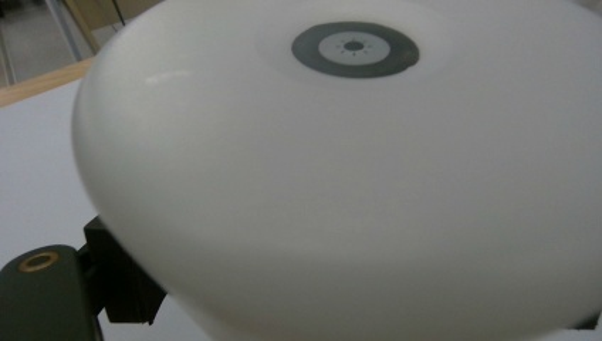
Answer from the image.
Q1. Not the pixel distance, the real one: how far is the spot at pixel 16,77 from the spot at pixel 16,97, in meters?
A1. Around 1.994 m, point to point.

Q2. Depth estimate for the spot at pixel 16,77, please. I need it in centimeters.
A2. Depth: 172.2 cm.

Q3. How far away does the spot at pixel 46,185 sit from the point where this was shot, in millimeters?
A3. It's roughly 204 mm from the lens.

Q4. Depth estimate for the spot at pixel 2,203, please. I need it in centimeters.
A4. It's 19.6 cm away.

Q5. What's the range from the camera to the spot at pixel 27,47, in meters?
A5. 1.987 m.

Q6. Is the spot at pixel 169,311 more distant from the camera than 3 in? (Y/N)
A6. Y

